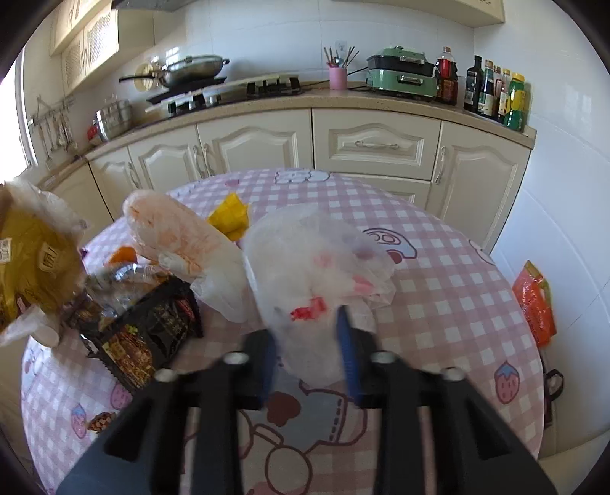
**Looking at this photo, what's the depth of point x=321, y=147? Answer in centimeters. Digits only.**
68.1

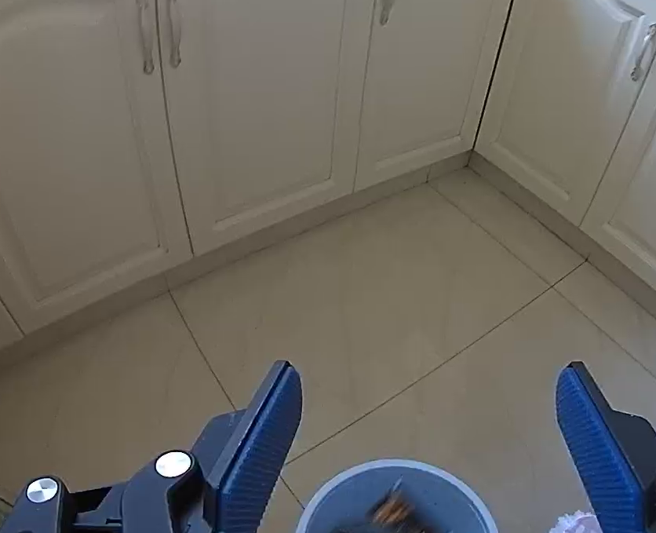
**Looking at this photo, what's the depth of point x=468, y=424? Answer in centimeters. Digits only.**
87.0

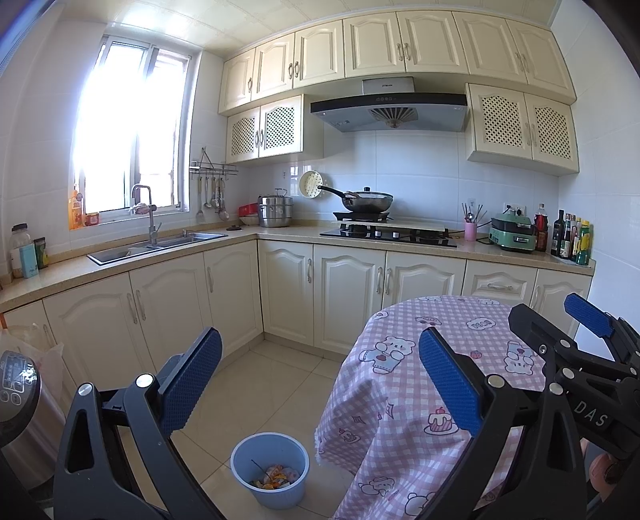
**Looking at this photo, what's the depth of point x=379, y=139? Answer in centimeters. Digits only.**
159.7

